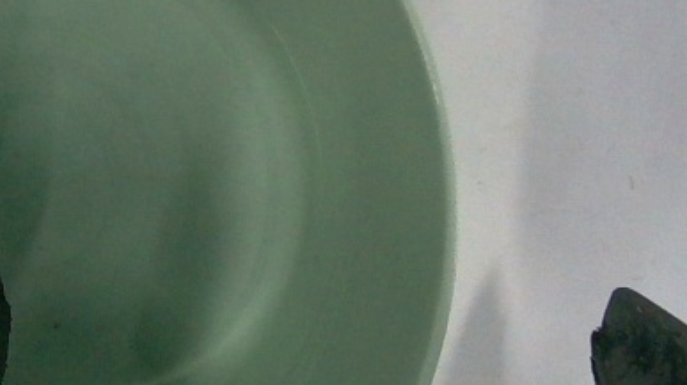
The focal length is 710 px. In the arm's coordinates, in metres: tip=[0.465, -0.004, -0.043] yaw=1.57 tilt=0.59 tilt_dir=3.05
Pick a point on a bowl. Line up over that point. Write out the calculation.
Bowl: at (68, 109)
Spot straight below the gripper: (293, 288)
Gap right in the image: about -0.038 m
Gap up in the image: about 0.029 m
Image right, in the arm's axes = (cos(yaw), sin(yaw)) = (cos(1.57), sin(1.57)) = (0.001, 1.000)
Image up, in the arm's axes = (-sin(yaw), cos(yaw)) = (-1.000, 0.001)
Move = gap right * image right + gap up * image up = -0.038 * (0.001, 1.000) + 0.029 * (-1.000, 0.001) = (-0.029, -0.038) m
Target = tip + move = (0.465, -0.004) + (-0.029, -0.038) = (0.436, -0.042) m
Distance to move = sqrt((-0.029)^2 + (-0.038)^2) = 0.048 m
Already lined up (within 0.02 m)? 0.048 >= 0.02, so no
